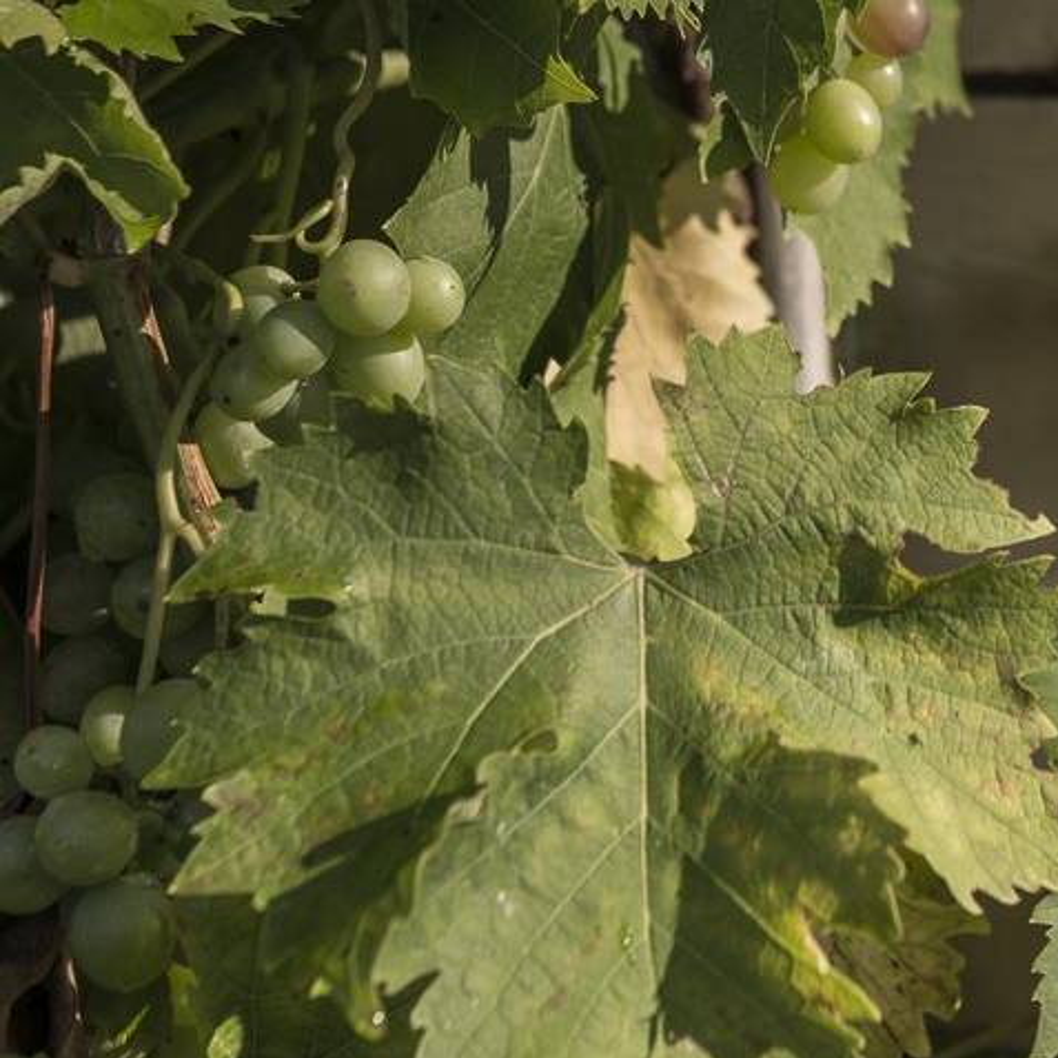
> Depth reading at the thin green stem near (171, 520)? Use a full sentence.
The picture puts the thin green stem near (171, 520) at a depth of 51.6 cm.
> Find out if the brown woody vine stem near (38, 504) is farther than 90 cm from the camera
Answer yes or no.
No.
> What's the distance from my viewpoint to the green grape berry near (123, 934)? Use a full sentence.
The camera is separated from the green grape berry near (123, 934) by 49.8 cm.
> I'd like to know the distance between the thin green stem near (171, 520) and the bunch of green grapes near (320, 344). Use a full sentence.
The thin green stem near (171, 520) and the bunch of green grapes near (320, 344) are 4.0 cm apart.
